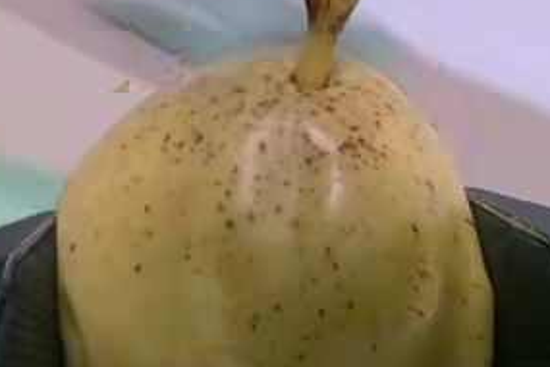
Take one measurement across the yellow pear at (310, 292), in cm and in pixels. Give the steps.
Actual size ≈ 4.6 cm
Edges: (62, 315), (487, 277)
Apparent size = √((487 − 62)² + (315 − 277)²) = 427 px
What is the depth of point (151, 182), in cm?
8.2
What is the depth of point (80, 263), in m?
0.084
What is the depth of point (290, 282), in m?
0.074
